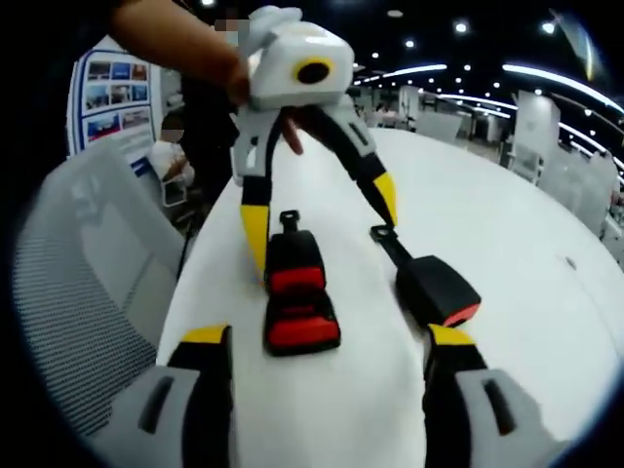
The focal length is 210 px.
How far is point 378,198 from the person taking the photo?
0.561 ft

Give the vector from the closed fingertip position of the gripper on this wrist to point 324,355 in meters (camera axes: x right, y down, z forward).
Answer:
(0.000, 0.022, 0.007)

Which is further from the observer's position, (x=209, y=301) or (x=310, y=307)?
(x=209, y=301)

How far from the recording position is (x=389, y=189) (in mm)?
167

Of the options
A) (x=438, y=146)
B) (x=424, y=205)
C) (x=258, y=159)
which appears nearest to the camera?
(x=258, y=159)

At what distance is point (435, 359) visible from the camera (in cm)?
7.1

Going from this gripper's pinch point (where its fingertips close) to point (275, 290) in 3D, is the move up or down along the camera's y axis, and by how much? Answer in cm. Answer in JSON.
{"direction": "up", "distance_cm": 2.2}

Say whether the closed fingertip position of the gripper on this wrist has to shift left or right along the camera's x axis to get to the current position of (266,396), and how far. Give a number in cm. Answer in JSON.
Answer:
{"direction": "left", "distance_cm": 3.9}

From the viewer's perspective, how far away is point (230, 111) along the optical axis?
0.772 metres

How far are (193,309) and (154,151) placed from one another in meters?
1.799

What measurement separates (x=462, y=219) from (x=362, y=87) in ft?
21.548

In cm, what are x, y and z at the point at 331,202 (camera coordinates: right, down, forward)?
(2.1, -5.9, 32.6)

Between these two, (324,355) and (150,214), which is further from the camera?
(150,214)

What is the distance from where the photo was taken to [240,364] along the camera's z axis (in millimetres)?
125

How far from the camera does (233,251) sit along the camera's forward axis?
0.233m

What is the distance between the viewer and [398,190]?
364mm

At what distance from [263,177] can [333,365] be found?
14.4 cm

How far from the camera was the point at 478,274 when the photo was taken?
7.16 inches

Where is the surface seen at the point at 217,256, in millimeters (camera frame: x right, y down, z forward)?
(-121, 21, 226)

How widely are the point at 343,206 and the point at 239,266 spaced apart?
0.181 meters

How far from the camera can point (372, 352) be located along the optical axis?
13.1 centimetres

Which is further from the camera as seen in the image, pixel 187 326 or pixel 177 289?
pixel 177 289

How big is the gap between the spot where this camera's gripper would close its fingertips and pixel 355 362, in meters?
0.034

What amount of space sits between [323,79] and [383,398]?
0.221 meters

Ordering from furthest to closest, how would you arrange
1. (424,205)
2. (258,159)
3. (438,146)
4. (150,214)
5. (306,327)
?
(438,146), (424,205), (150,214), (258,159), (306,327)

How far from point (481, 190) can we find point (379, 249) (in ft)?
1.332

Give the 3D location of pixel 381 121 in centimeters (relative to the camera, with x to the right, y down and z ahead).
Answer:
(159.5, -299.8, 444.5)
